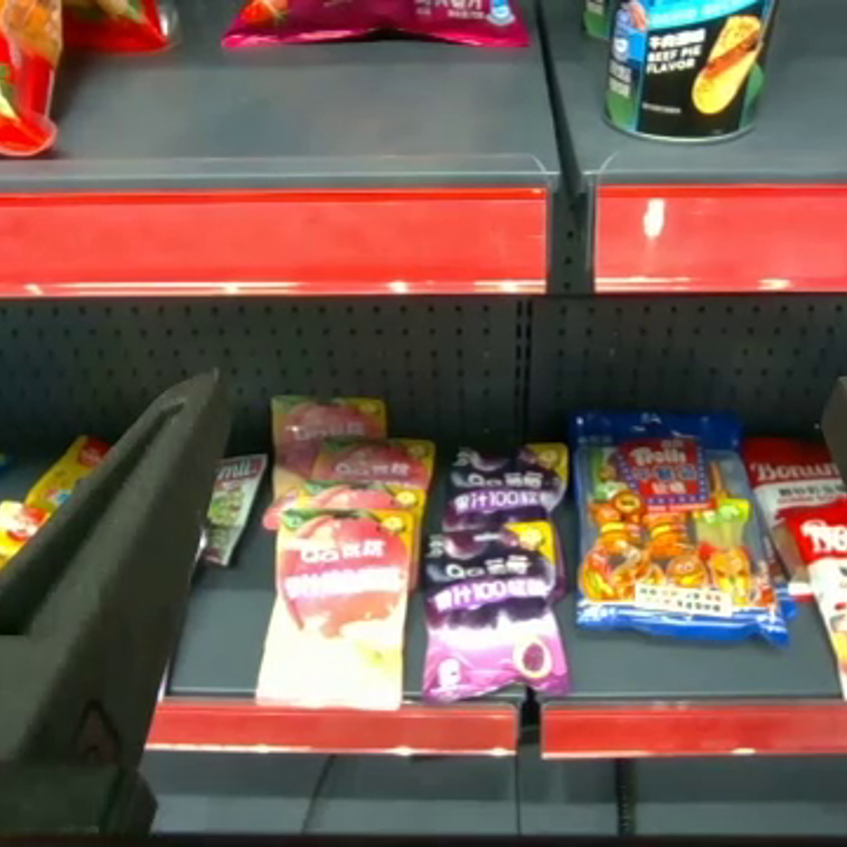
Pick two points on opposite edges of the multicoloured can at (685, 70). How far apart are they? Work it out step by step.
Physical span ≈ 6.2 cm
Endpoints: (608, 70), (763, 70)
Apparent span = 763 - 608 = 155 px
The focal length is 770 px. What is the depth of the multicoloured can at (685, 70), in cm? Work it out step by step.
Depth = focal length · physical span / apparent span = 770 · 6.2 / 155 = 30.8 cm
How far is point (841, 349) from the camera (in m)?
0.716
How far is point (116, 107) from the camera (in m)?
0.360
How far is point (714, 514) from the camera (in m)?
0.664
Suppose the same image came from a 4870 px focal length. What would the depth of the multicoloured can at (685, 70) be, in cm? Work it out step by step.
Depth = focal length · physical span / apparent span = 4870 · 6.2 / 155 = 194.8 cm
